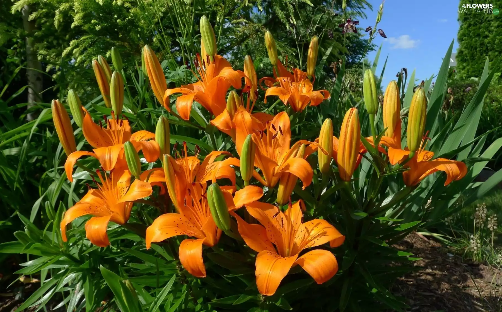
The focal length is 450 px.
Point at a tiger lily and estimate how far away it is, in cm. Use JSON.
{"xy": [194, 225], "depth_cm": 52.2}
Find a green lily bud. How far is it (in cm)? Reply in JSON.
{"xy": [416, 120], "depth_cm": 52.4}
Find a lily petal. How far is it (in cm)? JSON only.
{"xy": [271, 271], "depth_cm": 45.6}
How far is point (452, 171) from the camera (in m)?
0.55
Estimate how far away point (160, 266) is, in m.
0.60
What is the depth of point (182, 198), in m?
0.52
